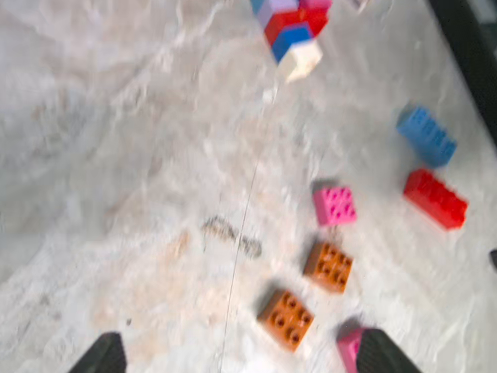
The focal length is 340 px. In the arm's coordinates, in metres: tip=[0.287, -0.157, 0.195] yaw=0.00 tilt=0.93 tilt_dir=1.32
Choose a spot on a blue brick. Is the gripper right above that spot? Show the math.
Blue brick: at (417, 127)
Where the gripper would land: (164, 325)
Offset right in the picture ~ 0.263 m
Offset up in the picture ~ 0.186 m
Picture right, in the arm's axes = (cos(yaw), sin(yaw)) = (cos(0.00), sin(0.00)) = (1.000, 0.000)
Picture up, in the arm's axes = (-sin(yaw), cos(yaw)) = (0.000, 1.000)
Move = offset right * picture right + offset up * picture up = 0.263 * (1.000, 0.000) + 0.186 * (0.000, 1.000) = (0.263, 0.186) m
New position = tip + move = (0.287, -0.157) + (0.263, 0.186) = (0.550, 0.029) m
Length of the move = sqrt(0.263**2 + 0.186**2) = 0.322 m
Lined up (within 0.02 m)? 0.322 >= 0.02, so no
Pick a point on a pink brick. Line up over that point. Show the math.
Pink brick: at (334, 200)
Where the gripper would land: (164, 325)
Offset right in the picture ~ 0.144 m
Offset up in the picture ~ 0.097 m
Picture right, in the arm's axes = (cos(yaw), sin(yaw)) = (cos(0.00), sin(0.00)) = (1.000, 0.000)
Picture up, in the arm's axes = (-sin(yaw), cos(yaw)) = (0.000, 1.000)
Move = offset right * picture right + offset up * picture up = 0.144 * (1.000, 0.000) + 0.097 * (0.000, 1.000) = (0.144, 0.097) m
New position = tip + move = (0.287, -0.157) + (0.144, 0.097) = (0.431, -0.060) m
Length of the move = sqrt(0.144**2 + 0.097**2) = 0.174 m
Lined up to begin with (within 0.02 m)? 0.174 >= 0.02, so no
